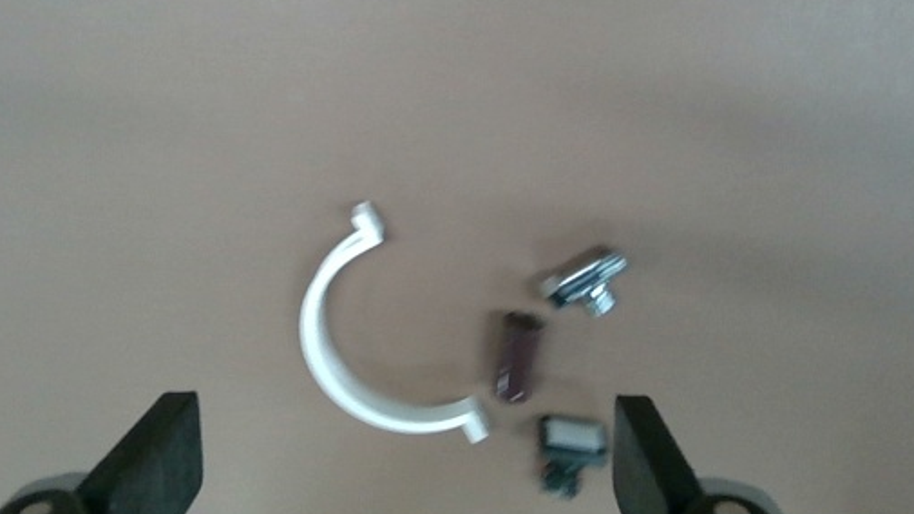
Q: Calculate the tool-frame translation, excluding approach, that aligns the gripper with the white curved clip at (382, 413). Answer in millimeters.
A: Left 42 millimeters; down 156 millimeters
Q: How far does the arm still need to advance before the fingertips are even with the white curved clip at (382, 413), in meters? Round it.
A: 0.36 meters
